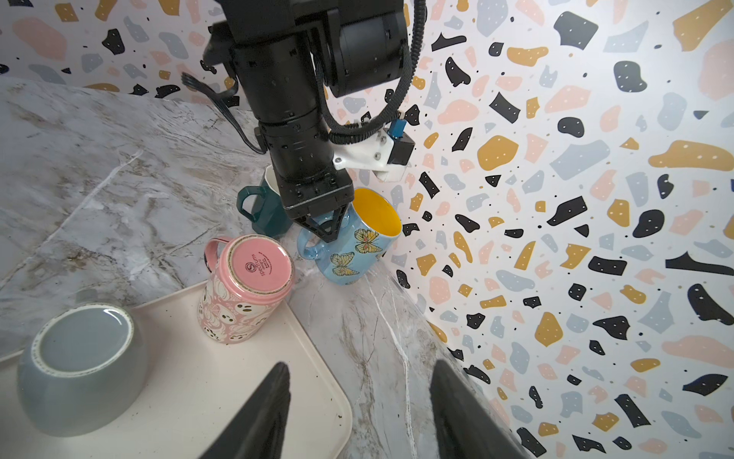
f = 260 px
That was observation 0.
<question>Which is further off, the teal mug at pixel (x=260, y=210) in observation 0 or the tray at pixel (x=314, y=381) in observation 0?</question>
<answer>The teal mug.</answer>
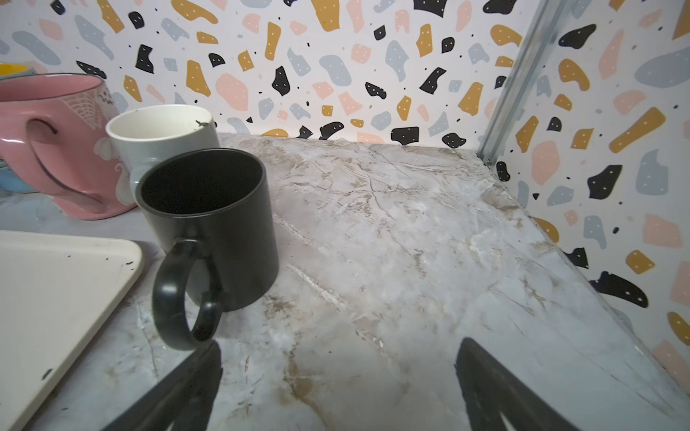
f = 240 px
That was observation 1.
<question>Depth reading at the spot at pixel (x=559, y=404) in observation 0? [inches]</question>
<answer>19.5 inches.</answer>
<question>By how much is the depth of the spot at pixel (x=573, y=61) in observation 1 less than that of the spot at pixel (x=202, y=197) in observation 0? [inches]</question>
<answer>4.3 inches.</answer>
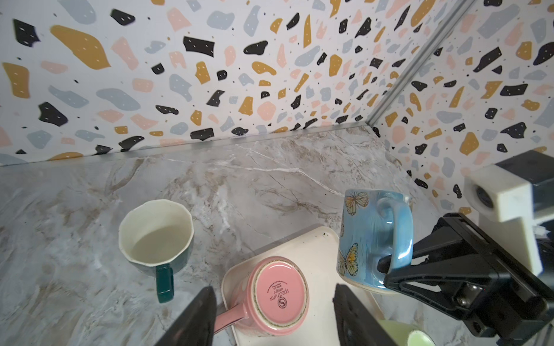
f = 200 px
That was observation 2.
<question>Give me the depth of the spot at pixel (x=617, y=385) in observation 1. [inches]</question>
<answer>6.9 inches.</answer>
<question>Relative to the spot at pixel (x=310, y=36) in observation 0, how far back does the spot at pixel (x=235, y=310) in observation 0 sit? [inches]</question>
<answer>3.9 inches.</answer>
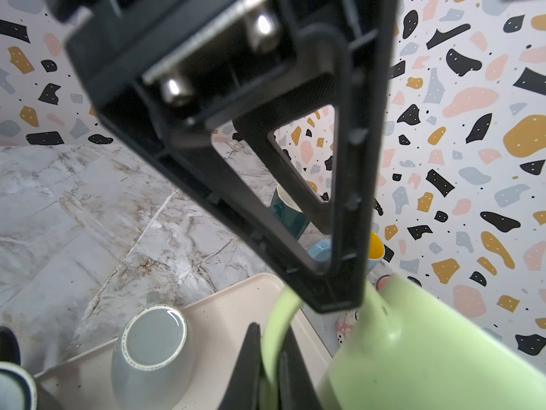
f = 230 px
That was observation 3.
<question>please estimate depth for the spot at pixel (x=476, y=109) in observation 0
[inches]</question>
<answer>18.9 inches.</answer>
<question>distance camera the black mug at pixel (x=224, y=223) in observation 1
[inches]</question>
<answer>5.9 inches.</answer>
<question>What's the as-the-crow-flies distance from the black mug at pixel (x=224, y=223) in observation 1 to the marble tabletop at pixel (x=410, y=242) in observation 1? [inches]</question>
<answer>7.6 inches.</answer>
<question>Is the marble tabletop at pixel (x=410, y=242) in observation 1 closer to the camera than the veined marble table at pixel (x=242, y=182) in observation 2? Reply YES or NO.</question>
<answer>YES.</answer>
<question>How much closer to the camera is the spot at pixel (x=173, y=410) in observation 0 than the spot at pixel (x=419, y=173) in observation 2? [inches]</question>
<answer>18.2 inches.</answer>
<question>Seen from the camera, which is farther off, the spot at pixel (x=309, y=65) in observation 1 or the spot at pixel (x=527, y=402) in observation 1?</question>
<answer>The spot at pixel (x=309, y=65) in observation 1.</answer>
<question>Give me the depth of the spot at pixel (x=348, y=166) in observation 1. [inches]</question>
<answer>15.1 inches.</answer>
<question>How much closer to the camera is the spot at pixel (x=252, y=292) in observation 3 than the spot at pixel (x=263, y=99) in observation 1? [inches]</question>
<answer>2.9 inches.</answer>
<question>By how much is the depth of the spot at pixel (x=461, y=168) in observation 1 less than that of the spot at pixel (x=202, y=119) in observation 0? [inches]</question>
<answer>6.9 inches.</answer>
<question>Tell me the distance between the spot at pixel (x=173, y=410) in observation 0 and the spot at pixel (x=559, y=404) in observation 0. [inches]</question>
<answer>25.0 inches.</answer>
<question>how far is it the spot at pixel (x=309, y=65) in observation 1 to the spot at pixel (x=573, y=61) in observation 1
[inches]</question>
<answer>15.4 inches.</answer>
